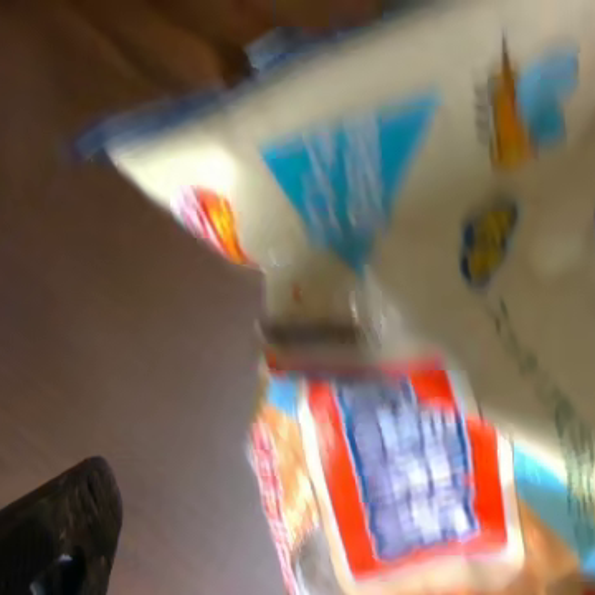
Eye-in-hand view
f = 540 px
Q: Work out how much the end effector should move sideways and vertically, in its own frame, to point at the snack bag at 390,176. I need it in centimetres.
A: right by 0.2 and up by 5.3
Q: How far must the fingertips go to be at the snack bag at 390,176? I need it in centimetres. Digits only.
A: 5.5
